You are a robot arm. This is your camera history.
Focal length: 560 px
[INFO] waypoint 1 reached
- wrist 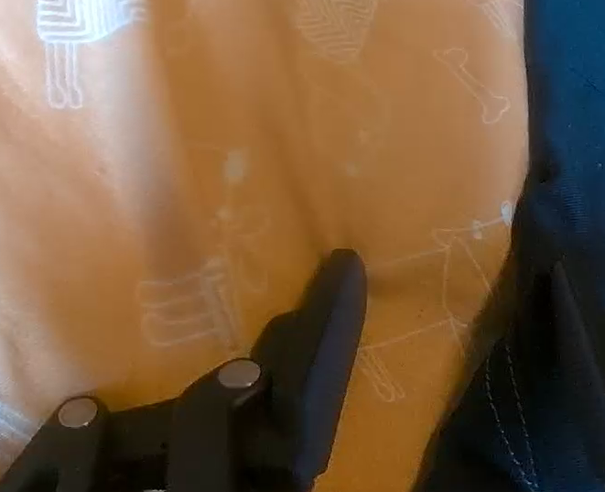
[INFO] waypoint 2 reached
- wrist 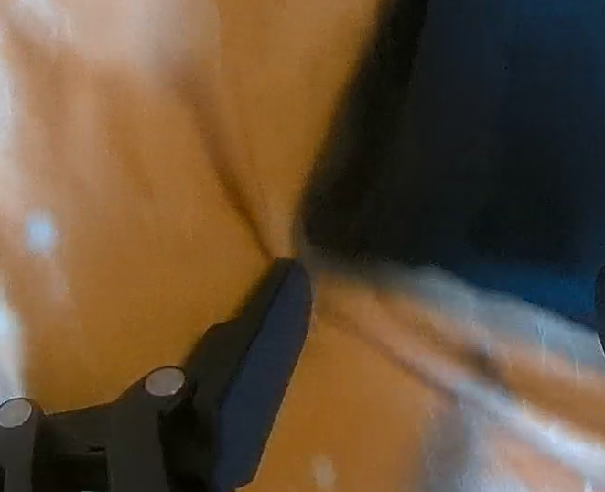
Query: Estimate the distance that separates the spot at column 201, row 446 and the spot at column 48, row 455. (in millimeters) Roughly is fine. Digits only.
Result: 24
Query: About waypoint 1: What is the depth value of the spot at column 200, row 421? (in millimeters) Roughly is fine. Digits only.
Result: 74
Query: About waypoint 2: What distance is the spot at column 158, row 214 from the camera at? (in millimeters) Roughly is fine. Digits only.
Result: 125
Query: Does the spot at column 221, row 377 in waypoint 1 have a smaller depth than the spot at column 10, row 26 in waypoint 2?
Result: Yes
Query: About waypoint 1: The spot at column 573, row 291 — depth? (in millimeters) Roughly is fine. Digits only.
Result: 102
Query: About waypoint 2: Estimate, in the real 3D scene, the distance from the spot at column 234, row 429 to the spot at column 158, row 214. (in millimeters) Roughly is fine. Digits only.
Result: 60
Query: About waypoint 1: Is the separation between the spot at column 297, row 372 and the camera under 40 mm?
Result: No
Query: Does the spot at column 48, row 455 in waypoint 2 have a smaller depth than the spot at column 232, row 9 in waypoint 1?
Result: Yes
